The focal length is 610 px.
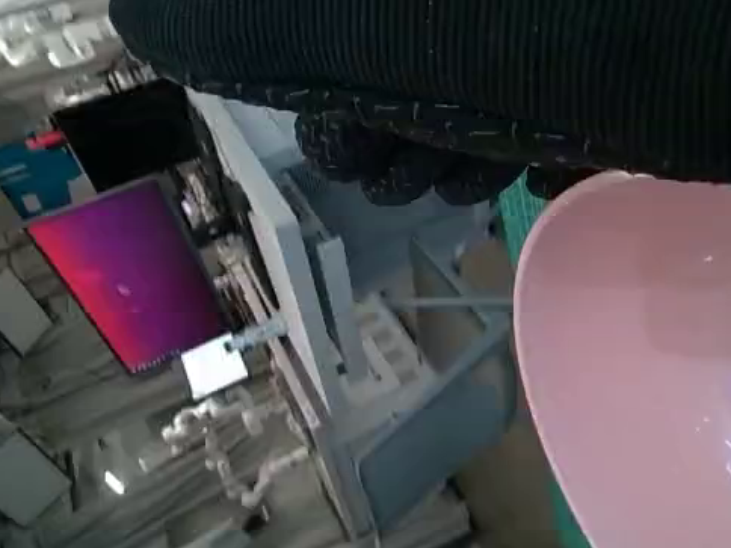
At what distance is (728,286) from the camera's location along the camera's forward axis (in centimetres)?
18.2

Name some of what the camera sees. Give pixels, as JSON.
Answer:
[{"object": "glove", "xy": [550, 36]}]

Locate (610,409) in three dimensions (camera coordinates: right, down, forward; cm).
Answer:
(9.0, 5.0, 21.8)

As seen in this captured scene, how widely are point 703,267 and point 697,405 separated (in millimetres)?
58

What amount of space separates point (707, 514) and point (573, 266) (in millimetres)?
100

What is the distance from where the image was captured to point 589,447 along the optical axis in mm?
221

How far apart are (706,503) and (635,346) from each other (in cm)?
6.0

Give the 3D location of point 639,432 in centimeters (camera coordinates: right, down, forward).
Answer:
(9.9, 5.7, 21.5)

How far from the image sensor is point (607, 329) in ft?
0.686

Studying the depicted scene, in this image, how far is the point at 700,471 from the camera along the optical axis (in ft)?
0.687

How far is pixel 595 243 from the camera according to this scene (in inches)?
7.37

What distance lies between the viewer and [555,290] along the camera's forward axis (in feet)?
0.678

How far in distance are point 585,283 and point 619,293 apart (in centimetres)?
1.2

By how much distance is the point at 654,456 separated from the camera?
214 mm

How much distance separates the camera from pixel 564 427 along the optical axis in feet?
0.738
